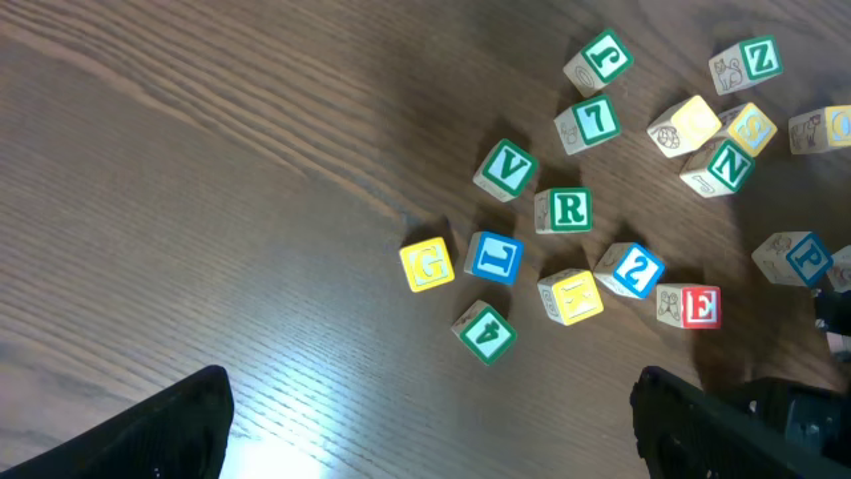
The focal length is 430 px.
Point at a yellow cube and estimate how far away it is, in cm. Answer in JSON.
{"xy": [427, 264], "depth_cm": 28.5}
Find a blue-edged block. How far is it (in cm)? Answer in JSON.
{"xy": [495, 253], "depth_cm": 28.9}
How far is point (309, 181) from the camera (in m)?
0.307
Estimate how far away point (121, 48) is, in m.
0.296
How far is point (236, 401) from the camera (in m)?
0.299
